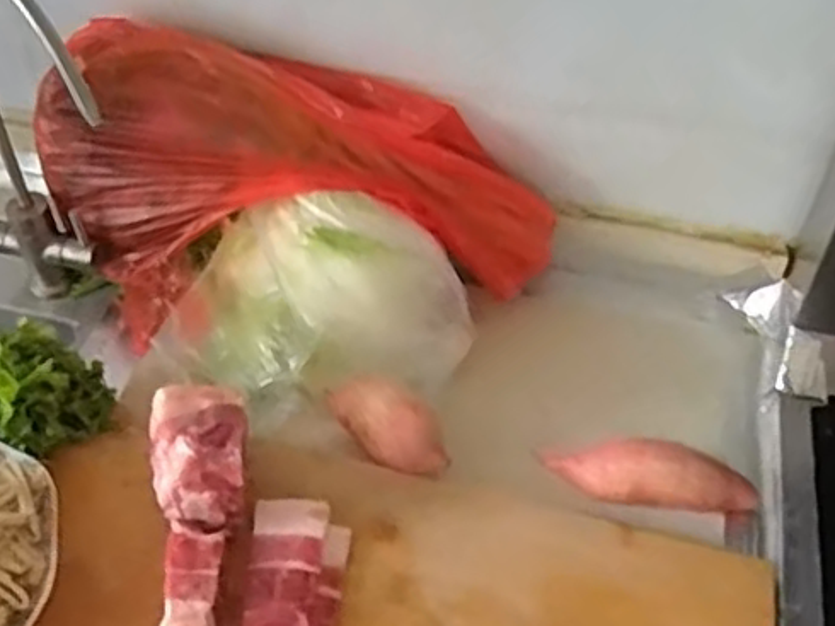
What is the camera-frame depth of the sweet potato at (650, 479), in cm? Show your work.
Edge pixels: (543, 463), (754, 486)
True span across the line of sight: about 13.8 cm
Span in pixels = sqrt((754 - 543)^2 + (486 - 463)^2) = 212 px
Focal length: about 950 px
Depth = focal length * true span / span in pixels = 950 * 13.8 / 212 = 61.8 cm
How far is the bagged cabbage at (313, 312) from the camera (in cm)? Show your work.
Edge pixels: (154, 340), (473, 340)
True span across the line of sight: about 23.0 cm
Span in pixels = 473 - 154 = 319 px
Depth = focal length * true span / span in pixels = 950 * 23.0 / 319 = 68.5 cm
